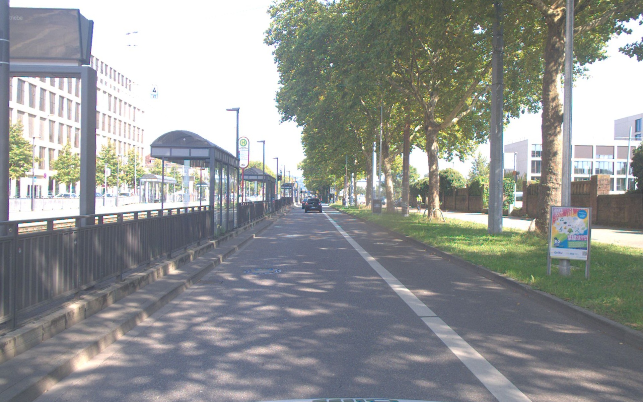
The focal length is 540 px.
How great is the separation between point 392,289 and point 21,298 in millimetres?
5545

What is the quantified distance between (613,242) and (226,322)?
1437 cm

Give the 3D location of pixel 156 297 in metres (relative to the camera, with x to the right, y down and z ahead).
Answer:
(-2.47, 1.37, 7.82)

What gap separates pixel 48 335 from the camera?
17.3ft

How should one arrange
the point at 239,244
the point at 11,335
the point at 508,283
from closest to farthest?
the point at 11,335 < the point at 508,283 < the point at 239,244

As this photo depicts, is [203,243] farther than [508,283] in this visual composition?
Yes

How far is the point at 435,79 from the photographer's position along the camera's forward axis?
98.3ft

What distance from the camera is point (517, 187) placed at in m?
42.8

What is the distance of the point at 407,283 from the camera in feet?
31.3

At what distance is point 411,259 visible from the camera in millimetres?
13062

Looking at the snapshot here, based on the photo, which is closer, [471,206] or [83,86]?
[83,86]

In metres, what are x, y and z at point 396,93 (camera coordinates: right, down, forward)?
(4.34, -6.15, 33.58)

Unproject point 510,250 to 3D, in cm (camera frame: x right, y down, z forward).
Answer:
(477, 129, 1404)

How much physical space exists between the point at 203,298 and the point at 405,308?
3.14 meters

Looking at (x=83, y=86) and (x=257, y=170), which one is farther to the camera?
(x=257, y=170)

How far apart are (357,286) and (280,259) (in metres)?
4.70

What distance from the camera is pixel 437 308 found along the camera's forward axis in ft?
24.5

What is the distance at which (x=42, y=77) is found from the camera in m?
6.96

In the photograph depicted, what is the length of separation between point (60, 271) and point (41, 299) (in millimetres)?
439

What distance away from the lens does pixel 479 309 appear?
7336 mm

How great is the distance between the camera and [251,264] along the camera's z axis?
12.7 m

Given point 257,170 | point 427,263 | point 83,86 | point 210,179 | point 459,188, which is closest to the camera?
point 83,86

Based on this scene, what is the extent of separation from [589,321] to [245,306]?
14.8ft
